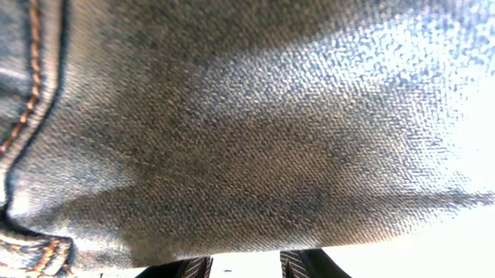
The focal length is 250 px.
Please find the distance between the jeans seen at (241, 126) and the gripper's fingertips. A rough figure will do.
~2 inches
